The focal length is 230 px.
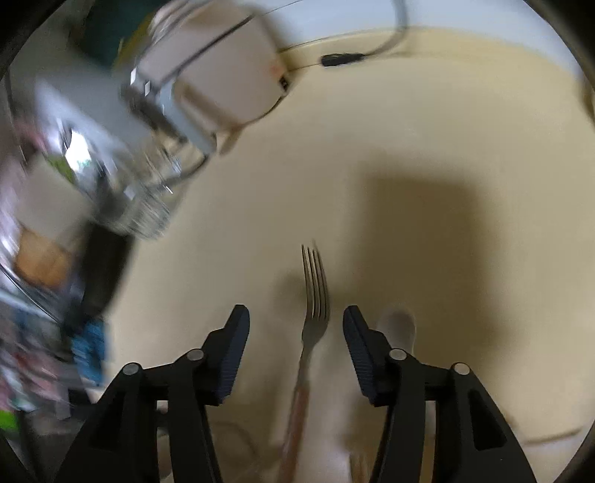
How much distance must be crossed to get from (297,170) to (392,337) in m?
0.173

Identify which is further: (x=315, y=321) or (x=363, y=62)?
(x=363, y=62)

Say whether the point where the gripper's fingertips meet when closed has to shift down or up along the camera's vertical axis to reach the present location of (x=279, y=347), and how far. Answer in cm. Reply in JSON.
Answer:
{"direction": "down", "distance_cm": 3.2}

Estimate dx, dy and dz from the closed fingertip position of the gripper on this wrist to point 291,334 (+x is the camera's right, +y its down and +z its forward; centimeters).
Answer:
(-0.3, 2.1, 2.9)

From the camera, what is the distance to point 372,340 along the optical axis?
82mm

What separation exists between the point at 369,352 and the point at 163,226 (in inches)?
12.26

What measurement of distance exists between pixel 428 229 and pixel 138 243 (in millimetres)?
385

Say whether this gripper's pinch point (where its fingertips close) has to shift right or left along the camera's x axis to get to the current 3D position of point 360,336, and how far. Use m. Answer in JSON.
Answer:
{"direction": "right", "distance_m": 0.026}

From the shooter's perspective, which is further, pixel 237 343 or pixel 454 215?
pixel 454 215

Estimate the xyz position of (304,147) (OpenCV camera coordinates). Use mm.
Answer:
(11, -115, 227)

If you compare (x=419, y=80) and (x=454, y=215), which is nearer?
(x=454, y=215)

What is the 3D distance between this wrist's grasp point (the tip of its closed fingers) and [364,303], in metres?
0.049

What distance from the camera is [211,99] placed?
21.9cm

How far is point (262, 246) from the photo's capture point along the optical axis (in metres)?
0.199

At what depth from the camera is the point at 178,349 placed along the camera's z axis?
7.75 inches

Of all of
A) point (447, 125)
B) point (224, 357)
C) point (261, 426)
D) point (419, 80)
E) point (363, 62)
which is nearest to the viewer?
point (224, 357)

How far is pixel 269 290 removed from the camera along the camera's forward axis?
0.589ft

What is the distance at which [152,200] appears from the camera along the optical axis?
0.917ft

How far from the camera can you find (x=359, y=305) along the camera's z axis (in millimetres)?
147

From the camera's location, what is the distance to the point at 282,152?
23.8cm

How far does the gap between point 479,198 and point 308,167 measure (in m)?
0.160

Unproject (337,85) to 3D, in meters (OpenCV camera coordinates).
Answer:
(0.061, -0.236, 0.254)

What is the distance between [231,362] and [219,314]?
0.119m

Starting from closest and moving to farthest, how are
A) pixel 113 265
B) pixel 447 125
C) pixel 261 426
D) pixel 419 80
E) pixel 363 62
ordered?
pixel 261 426 → pixel 447 125 → pixel 419 80 → pixel 363 62 → pixel 113 265

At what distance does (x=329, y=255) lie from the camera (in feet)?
0.557

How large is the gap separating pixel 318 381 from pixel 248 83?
12.57 inches

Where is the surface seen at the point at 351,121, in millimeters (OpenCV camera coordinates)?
(63, -145, 215)
